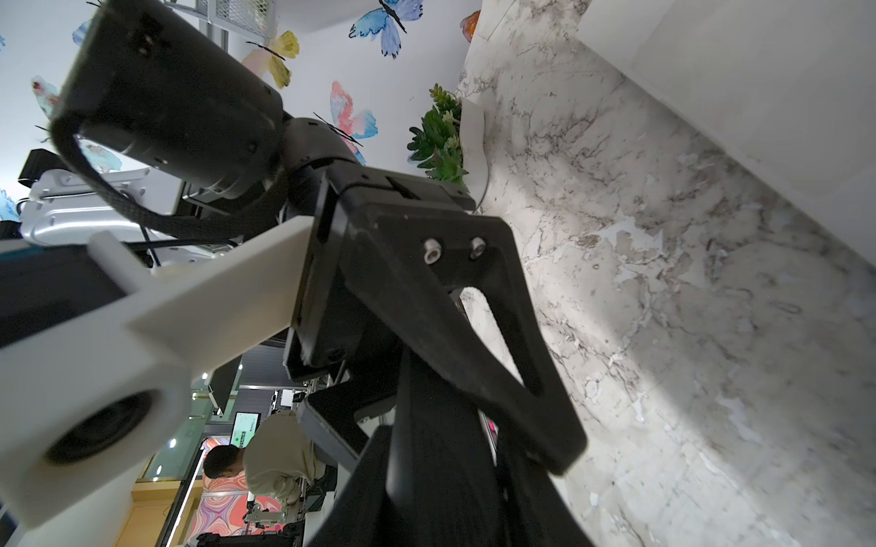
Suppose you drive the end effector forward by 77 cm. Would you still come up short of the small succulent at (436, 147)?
Nope.
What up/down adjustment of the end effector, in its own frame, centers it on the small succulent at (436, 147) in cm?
5 cm up.
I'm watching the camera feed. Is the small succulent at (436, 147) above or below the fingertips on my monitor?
Above.
